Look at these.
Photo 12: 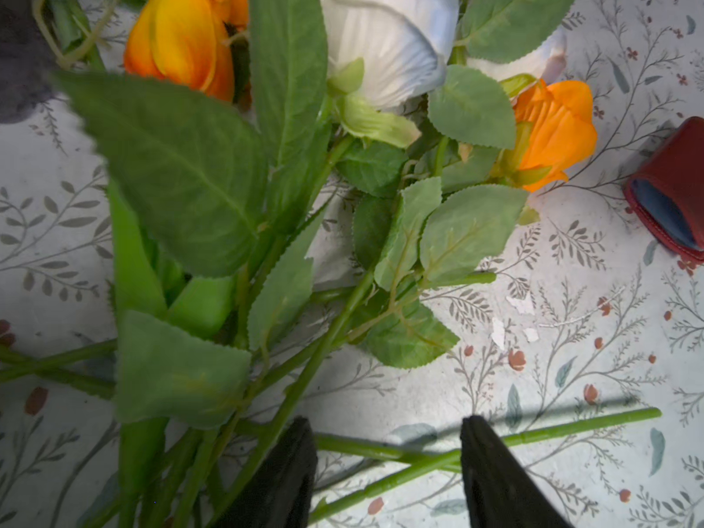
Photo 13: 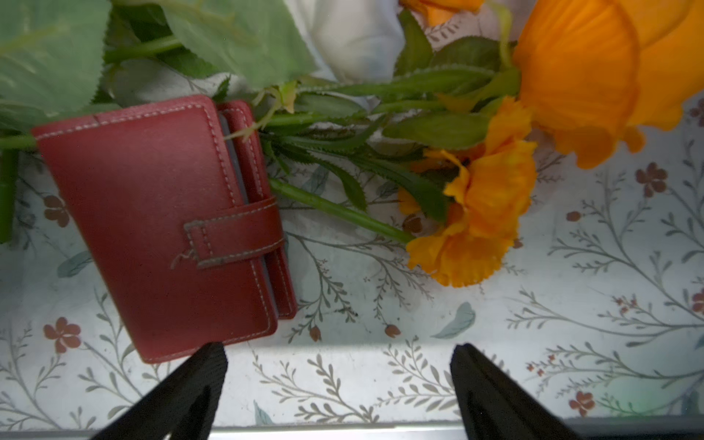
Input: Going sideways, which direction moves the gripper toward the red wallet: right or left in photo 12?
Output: Right.
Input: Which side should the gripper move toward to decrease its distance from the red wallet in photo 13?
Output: Left.
